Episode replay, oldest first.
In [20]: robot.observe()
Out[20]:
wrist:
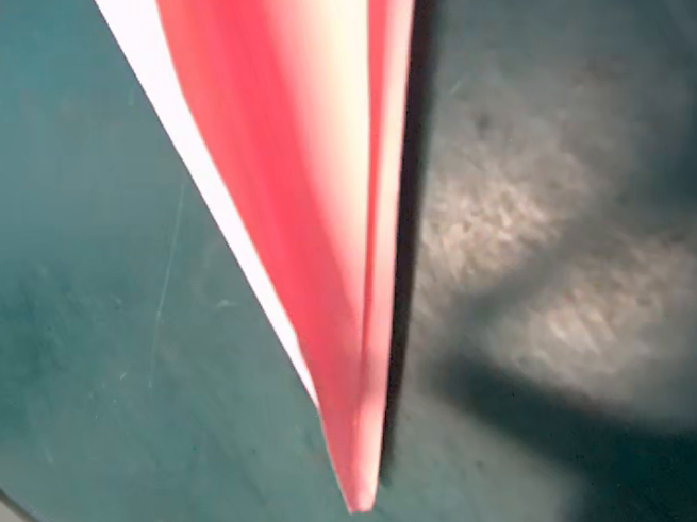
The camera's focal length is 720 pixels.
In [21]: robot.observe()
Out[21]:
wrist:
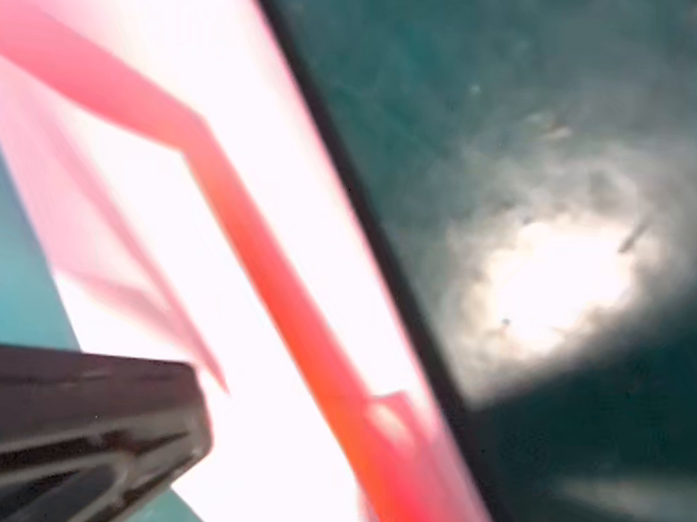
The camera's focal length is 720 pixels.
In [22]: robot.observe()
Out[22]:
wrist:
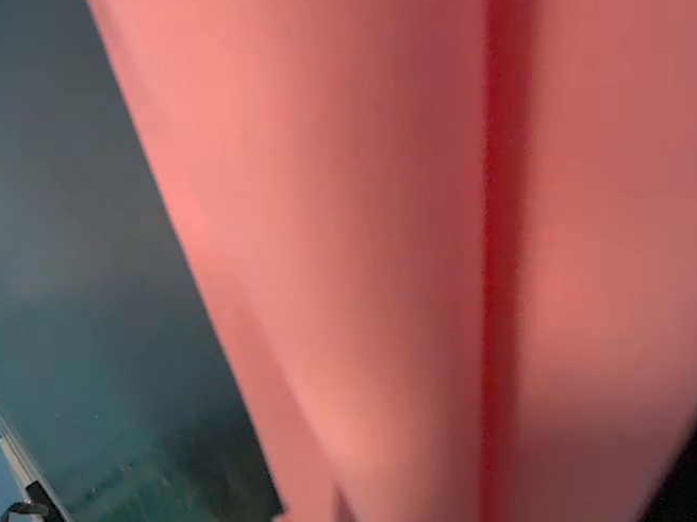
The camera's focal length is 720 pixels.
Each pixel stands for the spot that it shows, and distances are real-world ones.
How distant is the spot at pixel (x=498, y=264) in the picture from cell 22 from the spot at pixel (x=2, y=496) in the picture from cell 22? 0.824m
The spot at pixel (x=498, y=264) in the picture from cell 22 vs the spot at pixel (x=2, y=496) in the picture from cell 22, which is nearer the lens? the spot at pixel (x=498, y=264) in the picture from cell 22
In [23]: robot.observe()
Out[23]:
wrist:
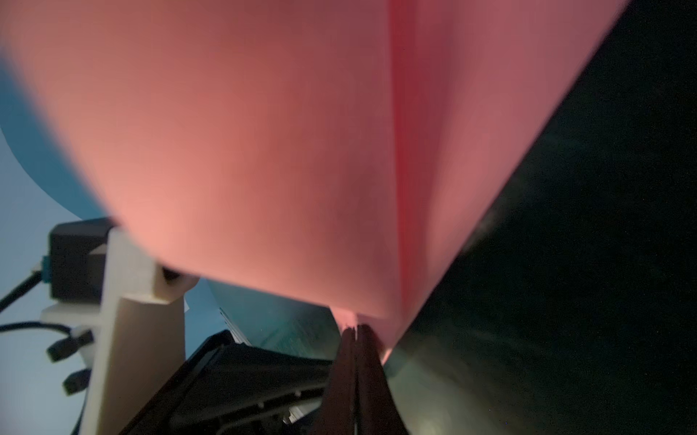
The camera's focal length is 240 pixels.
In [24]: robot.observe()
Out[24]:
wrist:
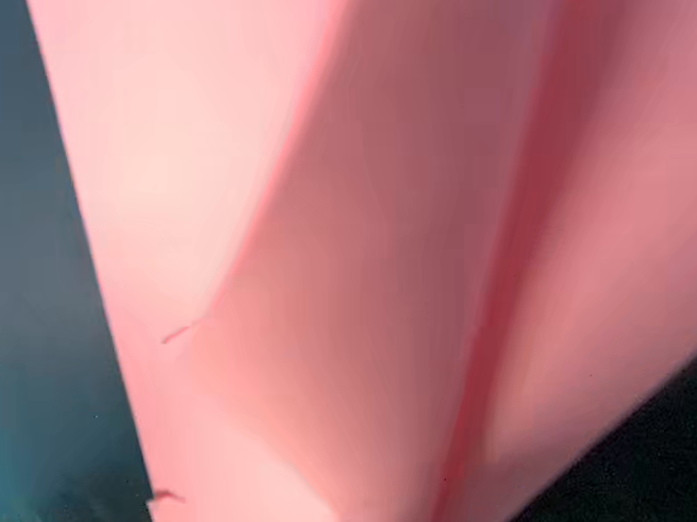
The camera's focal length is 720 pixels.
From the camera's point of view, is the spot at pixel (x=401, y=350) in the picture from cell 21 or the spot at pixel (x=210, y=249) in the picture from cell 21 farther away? the spot at pixel (x=210, y=249) in the picture from cell 21
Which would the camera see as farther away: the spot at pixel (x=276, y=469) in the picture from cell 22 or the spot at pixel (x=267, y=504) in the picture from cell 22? the spot at pixel (x=267, y=504) in the picture from cell 22
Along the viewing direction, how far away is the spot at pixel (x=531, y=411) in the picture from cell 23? 0.061m
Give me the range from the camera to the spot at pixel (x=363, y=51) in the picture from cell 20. 0.098m
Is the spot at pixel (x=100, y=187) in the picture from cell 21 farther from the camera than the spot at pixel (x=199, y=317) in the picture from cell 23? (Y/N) N
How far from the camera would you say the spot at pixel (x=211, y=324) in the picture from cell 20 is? 0.145m
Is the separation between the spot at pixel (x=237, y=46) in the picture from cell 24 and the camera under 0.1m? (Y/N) Y
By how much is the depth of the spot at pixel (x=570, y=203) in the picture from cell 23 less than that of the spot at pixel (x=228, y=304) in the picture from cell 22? 0.070m
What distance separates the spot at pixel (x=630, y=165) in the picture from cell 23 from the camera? 0.034m
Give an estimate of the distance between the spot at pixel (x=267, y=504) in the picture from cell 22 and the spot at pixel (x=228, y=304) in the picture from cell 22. 0.047m
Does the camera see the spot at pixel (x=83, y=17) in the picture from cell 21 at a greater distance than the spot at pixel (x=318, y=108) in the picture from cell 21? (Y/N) Y
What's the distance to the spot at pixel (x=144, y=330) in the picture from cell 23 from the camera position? 0.100m
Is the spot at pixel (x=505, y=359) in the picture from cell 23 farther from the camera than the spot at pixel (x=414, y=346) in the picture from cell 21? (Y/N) N
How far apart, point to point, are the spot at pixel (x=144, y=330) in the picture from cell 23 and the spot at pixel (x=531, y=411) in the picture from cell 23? 0.136m
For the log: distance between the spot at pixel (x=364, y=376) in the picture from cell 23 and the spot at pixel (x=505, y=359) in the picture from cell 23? 0.037m
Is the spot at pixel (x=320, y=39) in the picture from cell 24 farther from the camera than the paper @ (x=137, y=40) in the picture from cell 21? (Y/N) N
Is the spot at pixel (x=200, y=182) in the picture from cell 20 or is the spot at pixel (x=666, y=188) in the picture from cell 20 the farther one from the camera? the spot at pixel (x=200, y=182) in the picture from cell 20
